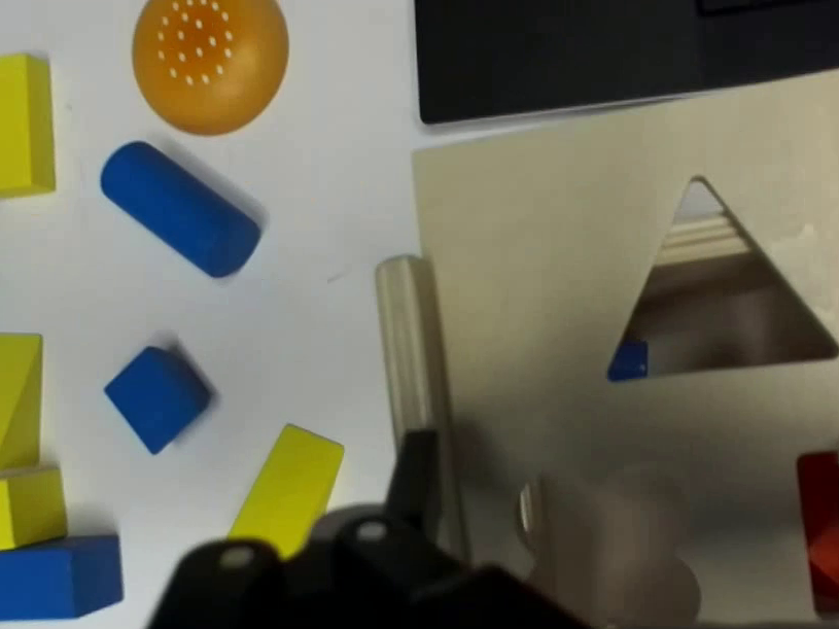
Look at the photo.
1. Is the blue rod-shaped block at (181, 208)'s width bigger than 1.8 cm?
Yes
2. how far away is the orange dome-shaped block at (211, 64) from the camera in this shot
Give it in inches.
12 in
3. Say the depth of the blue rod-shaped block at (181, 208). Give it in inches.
12 in
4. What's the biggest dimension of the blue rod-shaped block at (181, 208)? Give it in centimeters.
7 cm
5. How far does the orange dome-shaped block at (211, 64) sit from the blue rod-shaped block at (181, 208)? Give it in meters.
0.06 m
